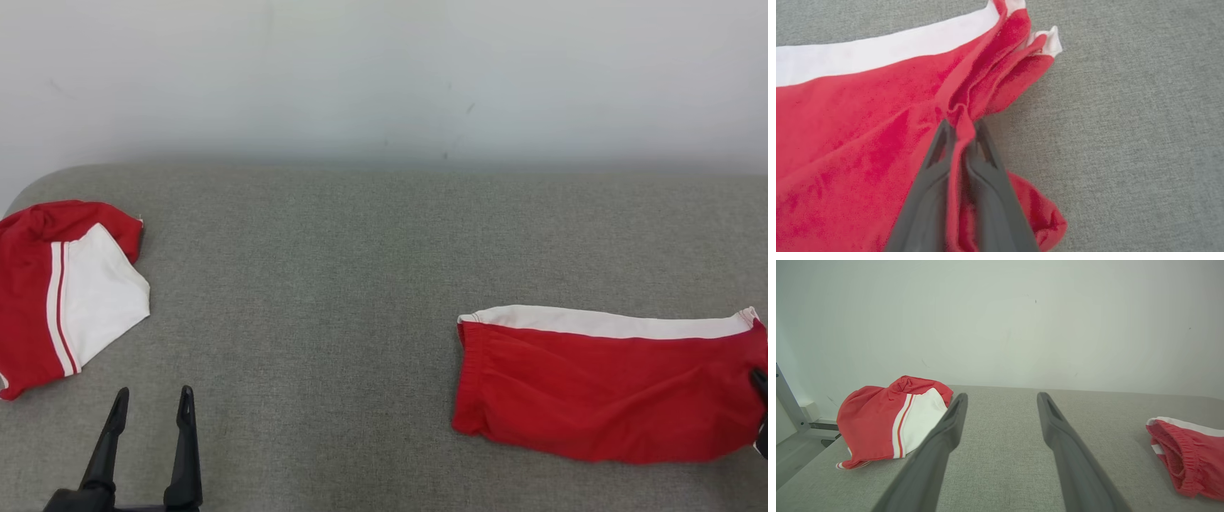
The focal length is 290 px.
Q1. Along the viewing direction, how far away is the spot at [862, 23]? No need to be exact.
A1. 20 centimetres, roughly.

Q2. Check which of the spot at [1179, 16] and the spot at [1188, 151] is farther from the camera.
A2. The spot at [1179, 16] is further away.

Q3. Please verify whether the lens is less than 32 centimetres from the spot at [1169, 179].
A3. yep

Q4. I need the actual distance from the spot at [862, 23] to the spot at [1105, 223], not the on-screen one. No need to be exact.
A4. 21 centimetres or so.

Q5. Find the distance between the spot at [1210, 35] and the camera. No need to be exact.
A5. The spot at [1210, 35] sits about 18 centimetres away.

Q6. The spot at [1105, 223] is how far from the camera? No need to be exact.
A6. Approximately 15 centimetres.

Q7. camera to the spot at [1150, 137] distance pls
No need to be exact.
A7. It's roughly 17 centimetres from the lens.

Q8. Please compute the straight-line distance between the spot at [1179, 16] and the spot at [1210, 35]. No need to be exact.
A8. Looks like 2 centimetres.

